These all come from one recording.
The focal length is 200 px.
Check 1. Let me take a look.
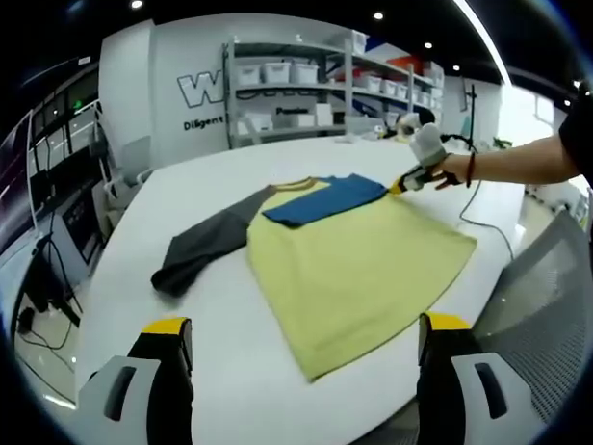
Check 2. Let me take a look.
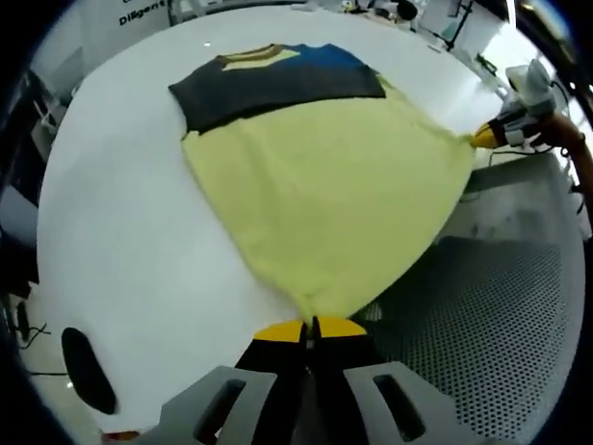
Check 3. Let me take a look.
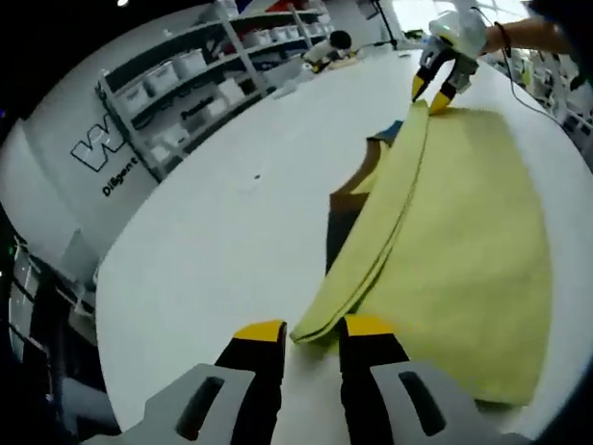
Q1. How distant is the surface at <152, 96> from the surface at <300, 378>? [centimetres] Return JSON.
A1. {"estimate_cm": 222.2}

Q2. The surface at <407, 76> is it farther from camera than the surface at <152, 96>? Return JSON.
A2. {"estimate": false}

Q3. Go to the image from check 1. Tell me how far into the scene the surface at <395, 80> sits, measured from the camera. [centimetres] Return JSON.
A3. {"estimate_cm": 295.8}

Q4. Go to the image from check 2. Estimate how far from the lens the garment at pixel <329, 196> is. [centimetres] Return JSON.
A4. {"estimate_cm": 18.2}

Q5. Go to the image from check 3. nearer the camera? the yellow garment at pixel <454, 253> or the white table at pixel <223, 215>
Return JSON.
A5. {"estimate": "yellow garment"}

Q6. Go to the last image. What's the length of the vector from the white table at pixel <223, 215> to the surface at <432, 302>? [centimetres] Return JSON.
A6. {"estimate_cm": 27.0}

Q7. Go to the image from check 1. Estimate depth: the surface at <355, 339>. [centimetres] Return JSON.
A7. {"estimate_cm": 17.5}

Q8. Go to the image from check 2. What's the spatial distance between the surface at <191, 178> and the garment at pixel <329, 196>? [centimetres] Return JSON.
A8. {"estimate_cm": 13.4}

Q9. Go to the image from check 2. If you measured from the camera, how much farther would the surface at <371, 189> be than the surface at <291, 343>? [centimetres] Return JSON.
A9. {"estimate_cm": 11.0}

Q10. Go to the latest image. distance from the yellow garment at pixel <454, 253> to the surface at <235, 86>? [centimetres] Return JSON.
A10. {"estimate_cm": 252.8}

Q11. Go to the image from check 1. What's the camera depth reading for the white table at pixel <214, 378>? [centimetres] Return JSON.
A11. {"estimate_cm": 14.1}

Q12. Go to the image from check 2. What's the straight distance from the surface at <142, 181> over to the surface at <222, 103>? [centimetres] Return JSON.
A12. {"estimate_cm": 13.3}

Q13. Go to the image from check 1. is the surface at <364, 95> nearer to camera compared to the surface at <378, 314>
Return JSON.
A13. {"estimate": false}

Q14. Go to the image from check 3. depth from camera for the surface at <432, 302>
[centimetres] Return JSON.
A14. {"estimate_cm": 10.0}

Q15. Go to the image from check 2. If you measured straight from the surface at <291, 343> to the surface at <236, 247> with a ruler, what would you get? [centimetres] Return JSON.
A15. {"estimate_cm": 9.7}

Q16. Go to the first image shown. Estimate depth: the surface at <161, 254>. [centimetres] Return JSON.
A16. {"estimate_cm": 30.4}

